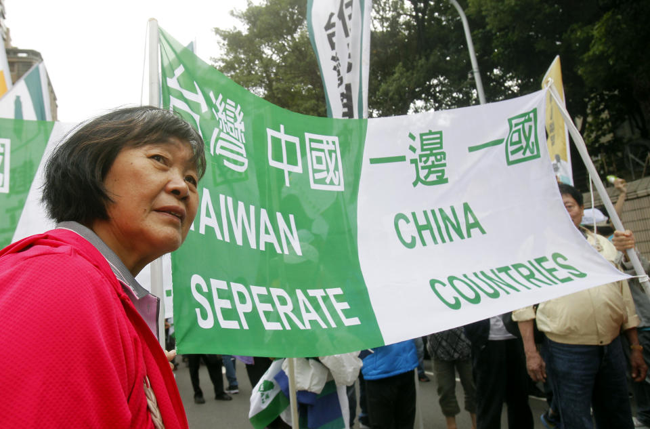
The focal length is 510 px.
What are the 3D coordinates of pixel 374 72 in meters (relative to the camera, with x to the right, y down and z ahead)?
(1.75, -5.01, 17.83)

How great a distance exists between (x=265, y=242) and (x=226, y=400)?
257 inches

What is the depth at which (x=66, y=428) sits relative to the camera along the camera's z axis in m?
0.74

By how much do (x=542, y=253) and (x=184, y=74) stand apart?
2.02 meters

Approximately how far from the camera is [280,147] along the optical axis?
2.46 metres

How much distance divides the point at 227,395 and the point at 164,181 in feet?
25.1

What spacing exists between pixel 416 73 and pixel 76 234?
50.4 ft

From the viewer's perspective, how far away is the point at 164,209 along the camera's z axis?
120 cm

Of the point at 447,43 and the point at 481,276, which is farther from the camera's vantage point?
the point at 447,43

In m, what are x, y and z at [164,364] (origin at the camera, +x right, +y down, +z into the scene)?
(-0.34, 0.31, 1.06)

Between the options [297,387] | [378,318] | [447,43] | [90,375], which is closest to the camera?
[90,375]

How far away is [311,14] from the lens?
5.18 m

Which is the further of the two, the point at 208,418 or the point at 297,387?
the point at 208,418

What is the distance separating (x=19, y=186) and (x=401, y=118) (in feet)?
9.25

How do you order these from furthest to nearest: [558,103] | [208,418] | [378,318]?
[208,418] > [558,103] > [378,318]

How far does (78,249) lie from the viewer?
917mm

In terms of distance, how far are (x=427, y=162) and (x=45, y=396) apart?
2332mm

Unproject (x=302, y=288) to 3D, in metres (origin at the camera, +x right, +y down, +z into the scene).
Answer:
(-0.10, 0.32, 2.20)

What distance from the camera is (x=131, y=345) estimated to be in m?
0.89

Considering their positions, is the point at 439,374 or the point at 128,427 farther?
the point at 439,374

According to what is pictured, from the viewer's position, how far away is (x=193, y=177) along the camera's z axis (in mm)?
1368

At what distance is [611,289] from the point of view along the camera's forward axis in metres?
3.21

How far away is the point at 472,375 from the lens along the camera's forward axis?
17.1 ft
